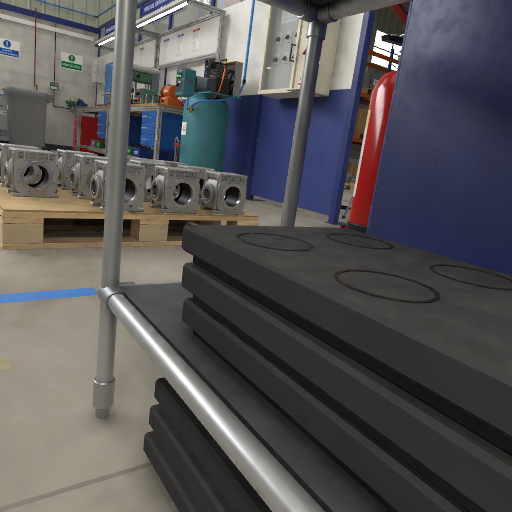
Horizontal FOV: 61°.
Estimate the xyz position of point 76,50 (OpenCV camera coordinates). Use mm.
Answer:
(-3665, -4196, 8870)

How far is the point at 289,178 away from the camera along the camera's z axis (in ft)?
2.720

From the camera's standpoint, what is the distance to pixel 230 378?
0.454m

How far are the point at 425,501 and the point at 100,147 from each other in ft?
25.600

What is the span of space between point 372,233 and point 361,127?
480.88 inches

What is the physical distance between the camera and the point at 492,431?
0.781 feet

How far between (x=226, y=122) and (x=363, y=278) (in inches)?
163.52

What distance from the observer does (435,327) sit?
0.910 ft

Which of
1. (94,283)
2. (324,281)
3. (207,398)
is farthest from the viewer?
(94,283)

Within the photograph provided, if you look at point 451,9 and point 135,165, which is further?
point 135,165

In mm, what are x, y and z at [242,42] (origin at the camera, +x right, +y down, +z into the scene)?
(-142, -2247, 4571)

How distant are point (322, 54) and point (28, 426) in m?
3.377

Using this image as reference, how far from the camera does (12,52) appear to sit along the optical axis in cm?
828.2

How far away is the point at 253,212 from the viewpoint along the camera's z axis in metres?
3.601

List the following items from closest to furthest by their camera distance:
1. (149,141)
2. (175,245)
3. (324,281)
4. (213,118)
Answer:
(324,281) → (175,245) → (213,118) → (149,141)

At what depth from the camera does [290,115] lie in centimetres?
394.4

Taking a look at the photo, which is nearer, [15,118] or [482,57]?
[482,57]

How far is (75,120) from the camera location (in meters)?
8.286

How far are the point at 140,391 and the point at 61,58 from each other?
31.887ft

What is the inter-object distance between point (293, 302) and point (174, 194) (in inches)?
87.88

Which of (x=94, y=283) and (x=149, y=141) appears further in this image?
(x=149, y=141)

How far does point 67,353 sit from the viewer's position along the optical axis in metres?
0.931

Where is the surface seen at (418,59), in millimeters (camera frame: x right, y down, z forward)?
(292, -353, 780)
